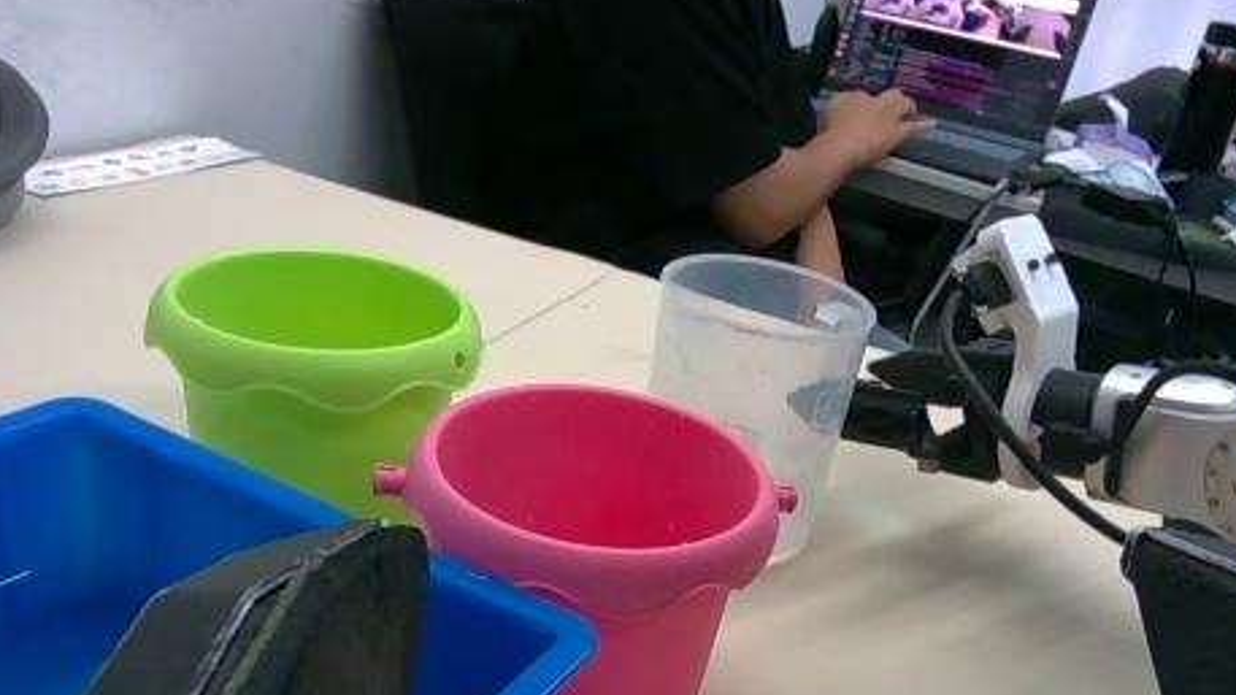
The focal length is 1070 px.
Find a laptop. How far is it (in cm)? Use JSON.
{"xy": [964, 58], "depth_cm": 142.3}
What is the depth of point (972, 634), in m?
0.464
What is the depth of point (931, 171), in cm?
123.9
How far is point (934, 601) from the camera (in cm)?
47.9
